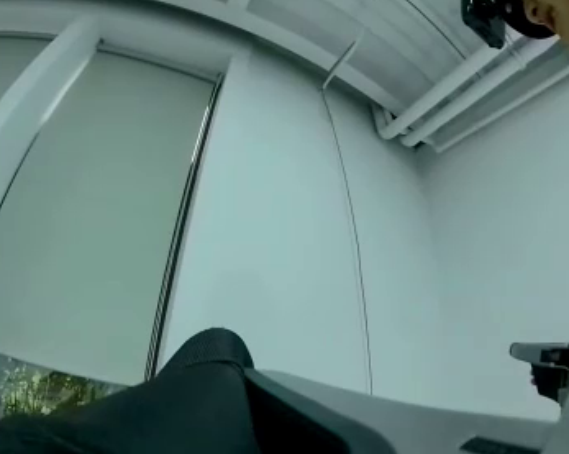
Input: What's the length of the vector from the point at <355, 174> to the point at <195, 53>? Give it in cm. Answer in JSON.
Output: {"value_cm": 108.8}
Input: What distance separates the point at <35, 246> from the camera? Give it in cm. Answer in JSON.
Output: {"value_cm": 59.4}
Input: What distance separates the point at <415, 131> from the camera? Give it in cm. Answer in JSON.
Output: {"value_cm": 152.7}
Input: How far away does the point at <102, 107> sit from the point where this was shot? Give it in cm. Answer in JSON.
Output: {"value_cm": 90.1}
